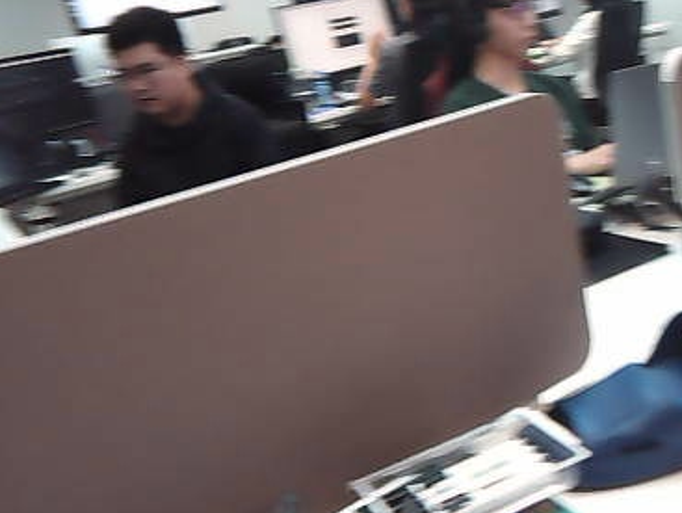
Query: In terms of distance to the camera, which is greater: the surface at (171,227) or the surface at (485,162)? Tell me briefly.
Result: The surface at (485,162) is more distant.
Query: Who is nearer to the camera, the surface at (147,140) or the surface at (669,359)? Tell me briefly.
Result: The closer one is the surface at (669,359).
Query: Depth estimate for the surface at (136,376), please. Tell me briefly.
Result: 26.7 inches, roughly.
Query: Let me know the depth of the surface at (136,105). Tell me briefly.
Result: I'd estimate 102.9 inches.
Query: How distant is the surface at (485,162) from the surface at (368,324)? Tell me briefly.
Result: Around 7.9 inches.
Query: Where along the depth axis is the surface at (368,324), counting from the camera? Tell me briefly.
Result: Maybe 30.8 inches.
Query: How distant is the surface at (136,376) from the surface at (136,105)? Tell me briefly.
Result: The distance is about 81.2 inches.
